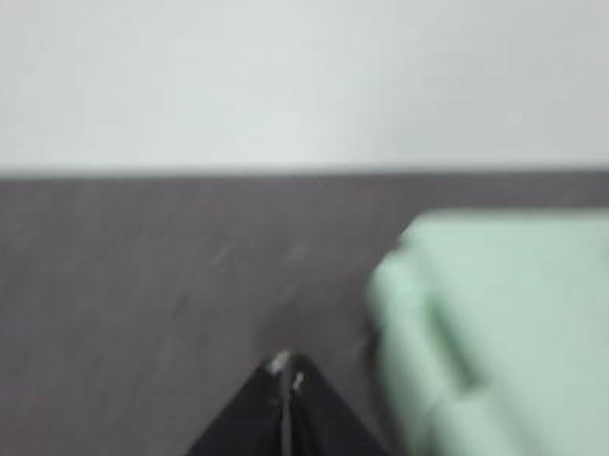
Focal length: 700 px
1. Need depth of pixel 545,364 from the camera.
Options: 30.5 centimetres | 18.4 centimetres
30.5 centimetres
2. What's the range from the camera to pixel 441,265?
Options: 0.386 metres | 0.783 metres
0.386 metres
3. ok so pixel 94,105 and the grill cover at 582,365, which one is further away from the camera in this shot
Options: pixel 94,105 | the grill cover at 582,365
pixel 94,105
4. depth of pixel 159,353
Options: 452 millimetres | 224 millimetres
452 millimetres
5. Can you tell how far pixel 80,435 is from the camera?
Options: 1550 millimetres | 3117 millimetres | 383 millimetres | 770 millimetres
383 millimetres
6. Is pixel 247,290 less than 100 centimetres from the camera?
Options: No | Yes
Yes
